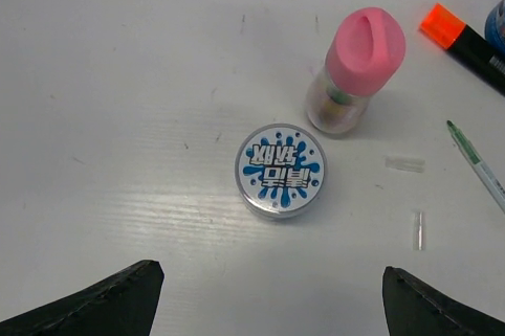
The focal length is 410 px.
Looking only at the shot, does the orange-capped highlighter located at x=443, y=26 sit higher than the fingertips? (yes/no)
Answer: Yes
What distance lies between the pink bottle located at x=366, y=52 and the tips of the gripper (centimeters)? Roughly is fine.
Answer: 15 centimeters
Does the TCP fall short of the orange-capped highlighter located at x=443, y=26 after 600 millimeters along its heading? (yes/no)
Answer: No
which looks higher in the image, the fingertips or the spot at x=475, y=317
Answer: The fingertips
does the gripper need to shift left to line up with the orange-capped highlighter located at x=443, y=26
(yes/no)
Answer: No
